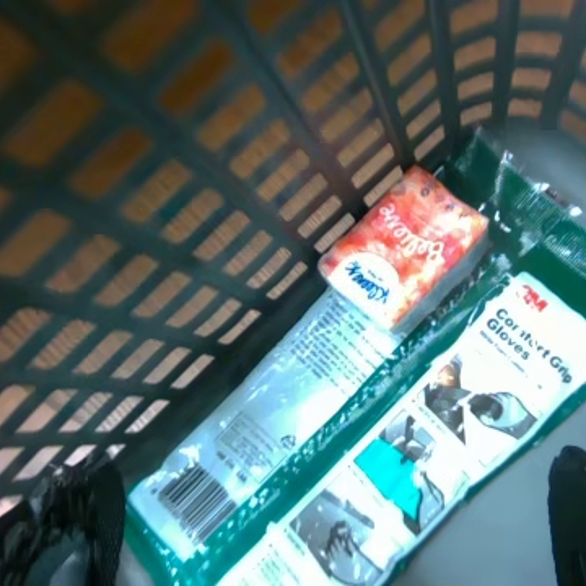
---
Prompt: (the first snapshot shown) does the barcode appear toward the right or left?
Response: Left.

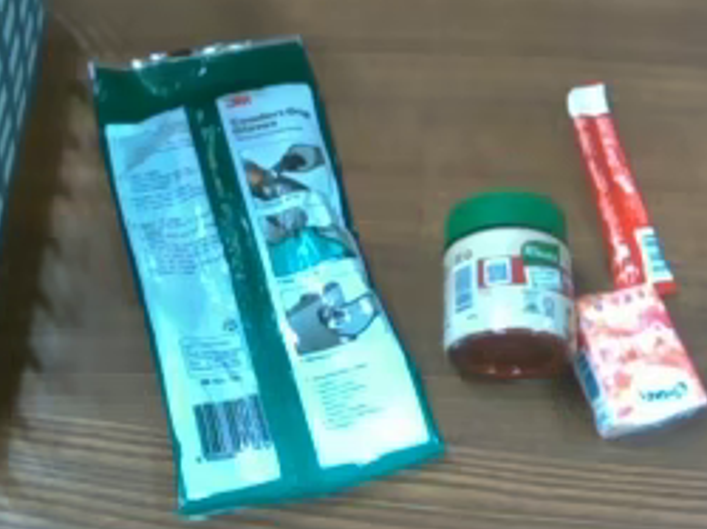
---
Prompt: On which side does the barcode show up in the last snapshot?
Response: Left.

